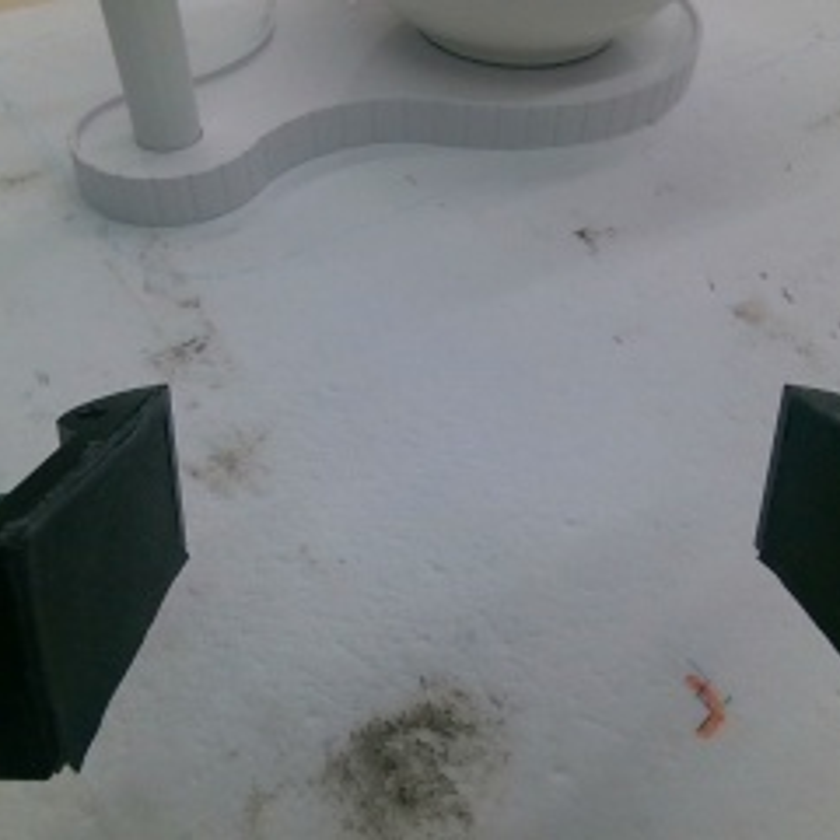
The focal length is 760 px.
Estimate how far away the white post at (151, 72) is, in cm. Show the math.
Real size ≈ 1.8 cm
Opposite edges: (123, 79), (188, 63)
Size in the image = √((188 − 123)² + (79 − 63)²) = 67 px
Depth = focal length × real size ÷ size in the image = 760 × 1.8 ÷ 67 = 20.4 cm
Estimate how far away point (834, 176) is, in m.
0.250
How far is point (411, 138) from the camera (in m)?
0.253
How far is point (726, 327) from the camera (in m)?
0.201
